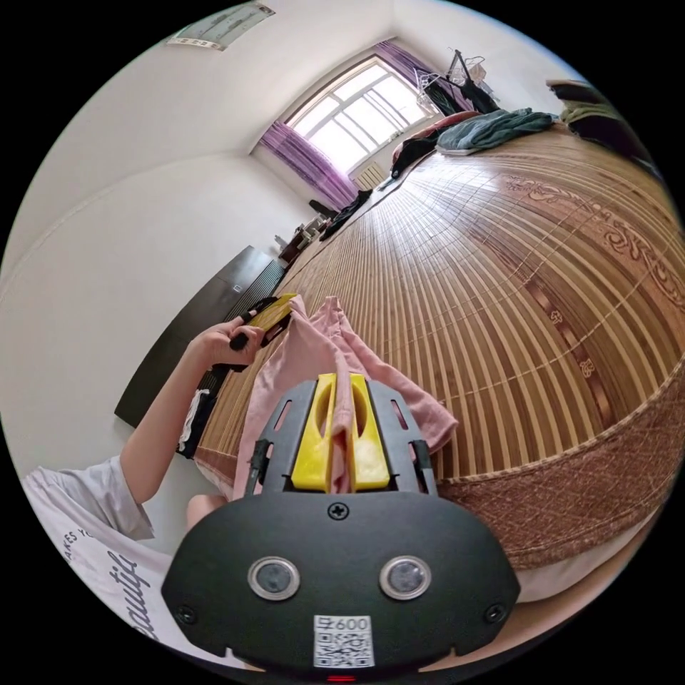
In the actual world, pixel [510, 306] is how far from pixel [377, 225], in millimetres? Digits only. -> 750
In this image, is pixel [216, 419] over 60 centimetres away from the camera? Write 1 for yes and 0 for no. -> 1
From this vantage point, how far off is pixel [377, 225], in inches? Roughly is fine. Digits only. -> 29
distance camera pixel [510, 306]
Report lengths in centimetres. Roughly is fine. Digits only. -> 17
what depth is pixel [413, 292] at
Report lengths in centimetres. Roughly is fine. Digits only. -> 32
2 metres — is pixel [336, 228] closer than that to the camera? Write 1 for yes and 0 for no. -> 1
